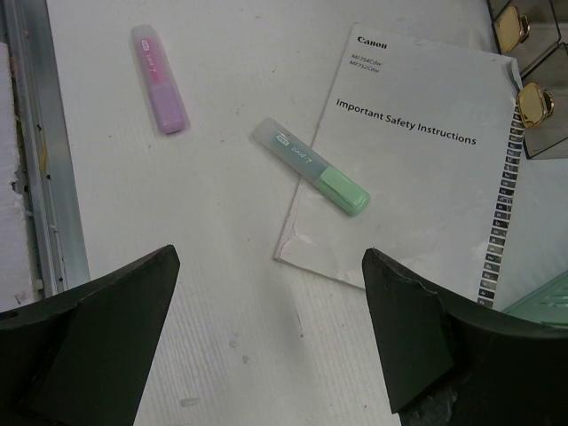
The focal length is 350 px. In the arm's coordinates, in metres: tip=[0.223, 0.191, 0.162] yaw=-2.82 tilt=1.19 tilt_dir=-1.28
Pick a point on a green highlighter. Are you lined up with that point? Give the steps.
Green highlighter: at (311, 166)
Where the gripper would land if lowered vertically: (262, 289)
Error right in the picture: about 0.037 m
Error up in the picture: about 0.102 m
Picture right, in the arm's axes = (cos(yaw), sin(yaw)) = (cos(-2.82), sin(-2.82)) = (-0.949, -0.316)
Picture up, in the arm's axes = (-sin(yaw), cos(yaw)) = (0.316, -0.949)
Move = error right * picture right + error up * picture up = 0.037 * (-0.949, -0.316) + 0.102 * (0.316, -0.949) = (-0.003, -0.108) m
Target = tip + move = (0.223, 0.191) + (-0.003, -0.108) = (0.220, 0.083) m
Length of the move = sqrt((-0.003)^2 + (-0.108)^2) = 0.108 m
Lined up (within 0.02 m)? 0.108 >= 0.02, so no
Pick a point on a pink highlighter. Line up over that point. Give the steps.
Pink highlighter: at (160, 78)
Where the gripper would land if lowered vertically: (262, 289)
Error right in the picture: about -0.100 m
Error up in the picture: about 0.186 m
Picture right, in the arm's axes = (cos(yaw), sin(yaw)) = (cos(-2.82), sin(-2.82)) = (-0.949, -0.316)
Picture up, in the arm's axes = (-sin(yaw), cos(yaw)) = (0.316, -0.949)
Move = error right * picture right + error up * picture up = -0.100 * (-0.949, -0.316) + 0.186 * (0.316, -0.949) = (0.154, -0.145) m
Target = tip + move = (0.223, 0.191) + (0.154, -0.145) = (0.377, 0.046) m
Length of the move = sqrt(0.154^2 + (-0.145)^2) = 0.212 m
Lined up before the move (within 0.02 m)? 0.212 >= 0.02, so no
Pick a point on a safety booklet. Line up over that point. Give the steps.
Safety booklet: at (417, 177)
Where the gripper would land if lowered vertically: (262, 289)
Error right in the picture: about 0.135 m
Error up in the picture: about 0.099 m
Picture right, in the arm's axes = (cos(yaw), sin(yaw)) = (cos(-2.82), sin(-2.82)) = (-0.949, -0.316)
Picture up, in the arm's axes = (-sin(yaw), cos(yaw)) = (0.316, -0.949)
Move = error right * picture right + error up * picture up = 0.135 * (-0.949, -0.316) + 0.099 * (0.316, -0.949) = (-0.097, -0.137) m
Target = tip + move = (0.223, 0.191) + (-0.097, -0.137) = (0.126, 0.054) m
Length of the move = sqrt((-0.097)^2 + (-0.137)^2) = 0.168 m
Lined up before the move (within 0.02 m)? 0.168 >= 0.02, so no
